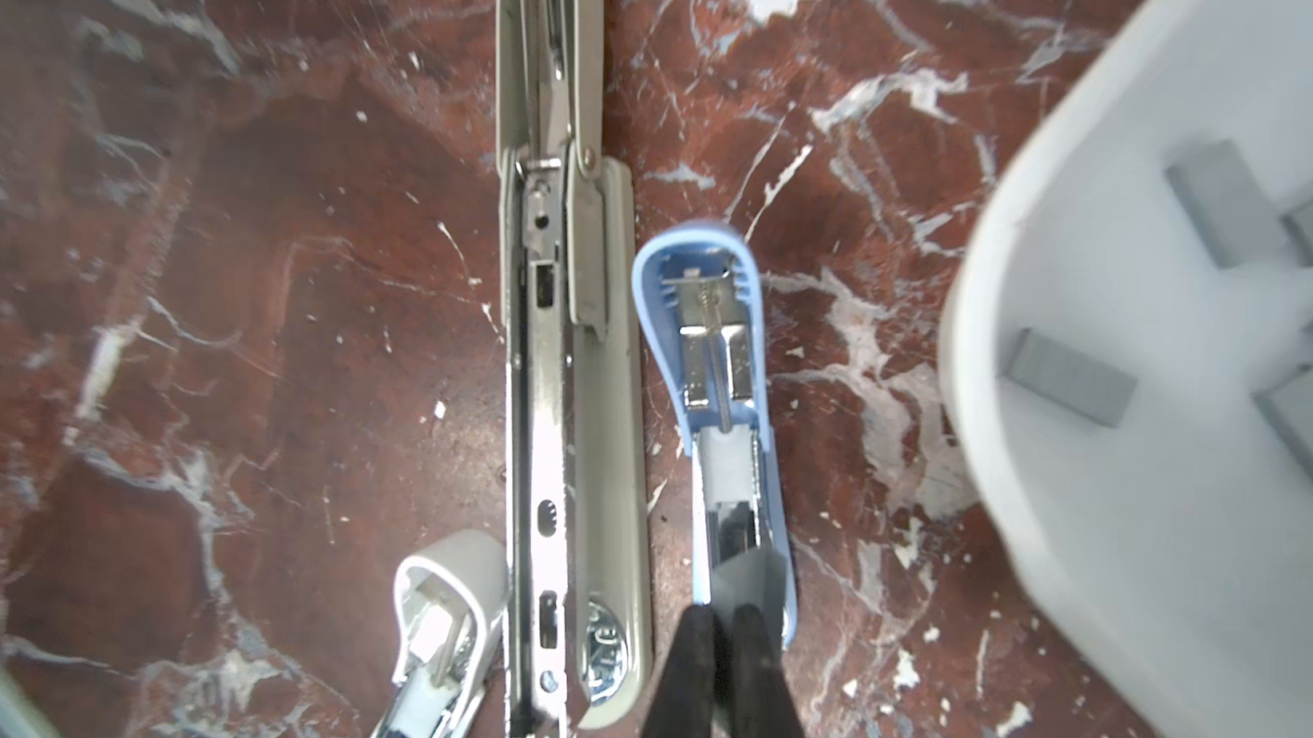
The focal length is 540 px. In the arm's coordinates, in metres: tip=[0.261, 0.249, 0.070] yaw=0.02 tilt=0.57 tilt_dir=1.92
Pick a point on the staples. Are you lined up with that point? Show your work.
Staples: at (1071, 378)
Where the gripper would land: (743, 546)
Offset right in the image ~ 0.082 m
Offset up in the image ~ 0.039 m
Image right, in the arm's axes = (cos(yaw), sin(yaw)) = (cos(0.02), sin(0.02)) = (1.000, 0.020)
Image up, in the arm's axes = (-sin(yaw), cos(yaw)) = (-0.020, 1.000)
Move = offset right * image right + offset up * image up = 0.082 * (1.000, 0.020) + 0.039 * (-0.020, 1.000) = (0.081, 0.041) m
Target = tip + move = (0.261, 0.249) + (0.081, 0.041) = (0.342, 0.290) m
Length of the move = sqrt(0.081**2 + 0.041**2) = 0.091 m
Lined up (within 0.02 m)? 0.091 >= 0.02, so no
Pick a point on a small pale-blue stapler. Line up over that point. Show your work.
Small pale-blue stapler: at (696, 303)
Where the gripper would land: (743, 546)
Offset right in the image ~ -0.008 m
Offset up in the image ~ 0.056 m
Image right, in the arm's axes = (cos(yaw), sin(yaw)) = (cos(0.02), sin(0.02)) = (1.000, 0.020)
Image up, in the arm's axes = (-sin(yaw), cos(yaw)) = (-0.020, 1.000)
Move = offset right * image right + offset up * image up = -0.008 * (1.000, 0.020) + 0.056 * (-0.020, 1.000) = (-0.009, 0.056) m
Target = tip + move = (0.261, 0.249) + (-0.009, 0.056) = (0.252, 0.305) m
Length of the move = sqrt((-0.009)**2 + 0.056**2) = 0.057 m
Lined up already (within 0.02 m)? 0.057 >= 0.02, so no
